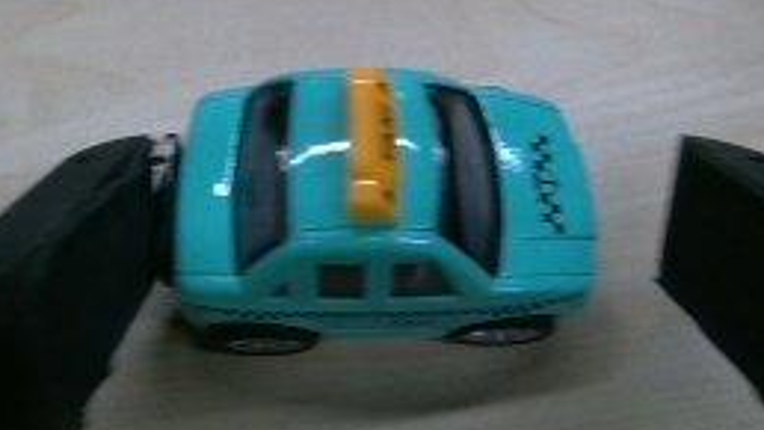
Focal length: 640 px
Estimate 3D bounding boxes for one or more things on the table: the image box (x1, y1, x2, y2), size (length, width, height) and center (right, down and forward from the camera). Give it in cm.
- turquoise toy taxi car: [172, 68, 595, 353]; [5.8, 3.6, 3.1]; [0.0, 0.0, 9.8] cm

